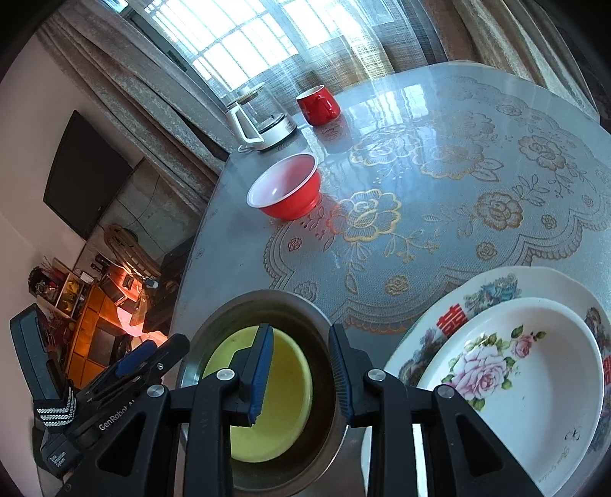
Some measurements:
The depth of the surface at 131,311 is 1758 mm.
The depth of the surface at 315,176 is 273 mm.
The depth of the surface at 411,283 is 183 mm.
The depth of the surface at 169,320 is 1132 mm.
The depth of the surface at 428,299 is 168 mm.
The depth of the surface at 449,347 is 109 mm.
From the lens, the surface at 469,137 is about 231 mm away.
